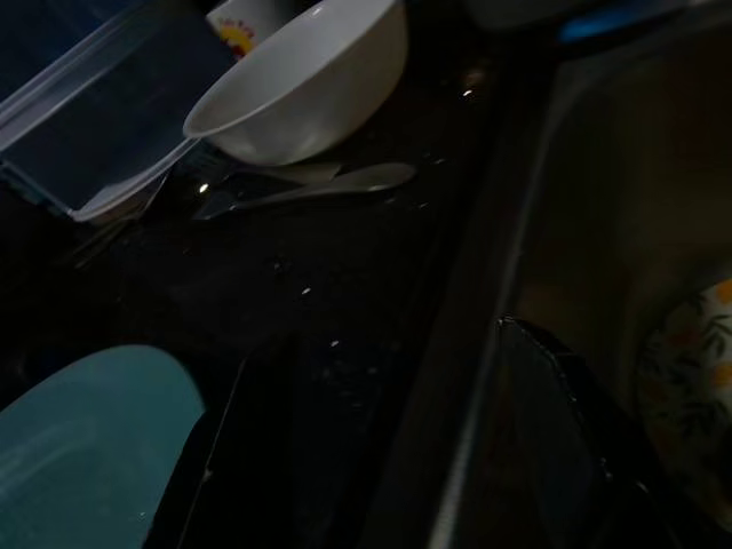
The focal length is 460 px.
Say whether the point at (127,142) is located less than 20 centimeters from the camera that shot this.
No
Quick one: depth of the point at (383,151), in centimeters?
Roughly 24.2 centimeters
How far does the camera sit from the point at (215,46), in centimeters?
Roughly 43.8 centimeters
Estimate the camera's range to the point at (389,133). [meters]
Roughly 0.252 meters
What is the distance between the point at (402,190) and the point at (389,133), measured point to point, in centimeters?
Roughly 5.2 centimeters
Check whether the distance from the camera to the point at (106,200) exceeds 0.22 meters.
Yes
